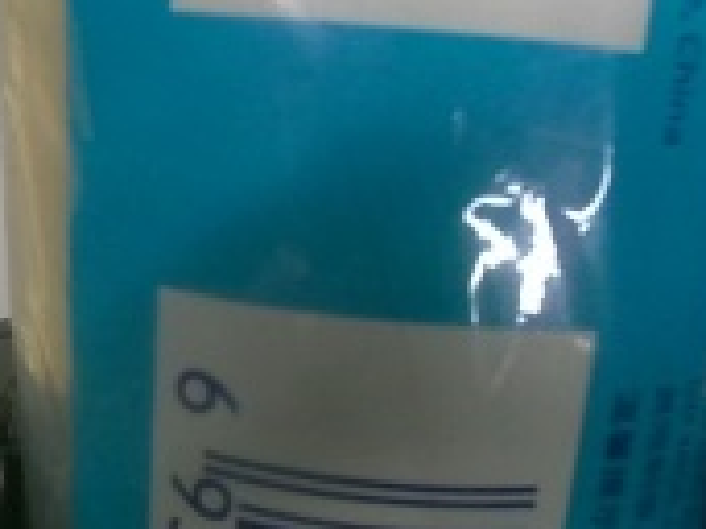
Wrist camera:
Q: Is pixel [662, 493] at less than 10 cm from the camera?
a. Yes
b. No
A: a
